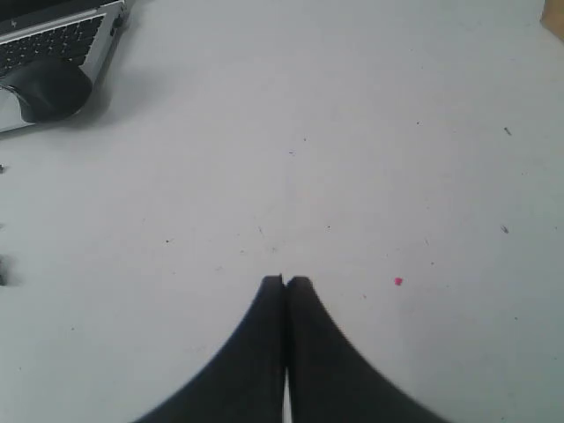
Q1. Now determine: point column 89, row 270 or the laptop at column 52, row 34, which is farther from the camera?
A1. The laptop at column 52, row 34.

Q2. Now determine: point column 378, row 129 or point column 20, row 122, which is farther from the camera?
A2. Point column 20, row 122.

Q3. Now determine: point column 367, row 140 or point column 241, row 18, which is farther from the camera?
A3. Point column 241, row 18.

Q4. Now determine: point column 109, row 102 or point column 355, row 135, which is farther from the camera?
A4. Point column 109, row 102.

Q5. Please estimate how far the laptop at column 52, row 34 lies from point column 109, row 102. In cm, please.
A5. Roughly 17.5 cm.

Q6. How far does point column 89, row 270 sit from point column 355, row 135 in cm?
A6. Roughly 20.6 cm.

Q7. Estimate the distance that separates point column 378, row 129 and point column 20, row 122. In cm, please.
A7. Roughly 34.1 cm.

